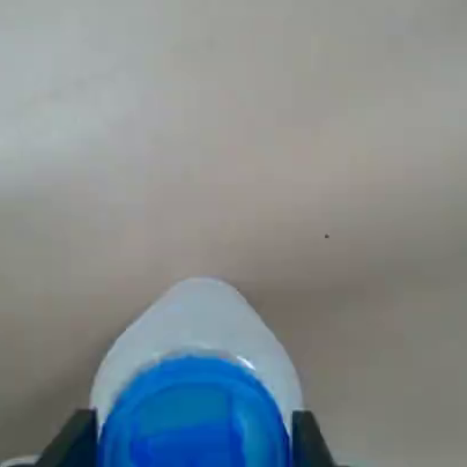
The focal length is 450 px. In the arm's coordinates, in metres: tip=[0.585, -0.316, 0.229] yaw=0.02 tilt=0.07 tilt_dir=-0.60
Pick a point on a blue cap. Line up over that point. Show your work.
Blue cap: pixel (193, 451)
Spot straight below the gripper: (196, 426)
Offset right in the picture ≈ -0.001 m
Offset up in the picture ≈ 0.009 m (measured parallel to the ground, though from here the point appears below the landing spot)
Picture right, in the arm's axes = (cos(yaw), sin(yaw)) = (cos(0.02), sin(0.02)) = (1.000, 0.020)
Picture up, in the arm's axes = (-sin(yaw), cos(yaw)) = (-0.020, 1.000)
Move = offset right * picture right + offset up * picture up = -0.001 * (1.000, 0.020) + 0.009 * (-0.020, 1.000) = (-0.001, 0.009) m
Goal = tip + move = (0.585, -0.316) + (-0.001, 0.009) = (0.584, -0.307) m
Distance to move = sqrt((-0.001)^2 + 0.009^2) = 0.009 m
Lined up before the move (within 0.02 m)? 0.009 < 0.02, so yes
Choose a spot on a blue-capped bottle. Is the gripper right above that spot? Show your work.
Blue-capped bottle: pixel (197, 393)
Spot straight below the gripper: (196, 426)
Offset right in the picture ≈ 0.000 m
Offset up in the picture ≈ 0.021 m
Picture right, in the arm's axes = (cos(yaw), sin(yaw)) = (cos(0.02), sin(0.02)) = (1.000, 0.020)
Picture up, in the arm's axes = (-sin(yaw), cos(yaw)) = (-0.020, 1.000)
Move = offset right * picture right + offset up * picture up = 0.000 * (1.000, 0.020) + 0.021 * (-0.020, 1.000) = (0.000, 0.021) m
Goal = tip + move = (0.585, -0.316) + (0.000, 0.021) = (0.585, -0.295) m
Distance to move = sqrt(0.000^2 + 0.021^2) = 0.021 m
Lined up (within 0.02 m)? 0.021 >= 0.02, so no
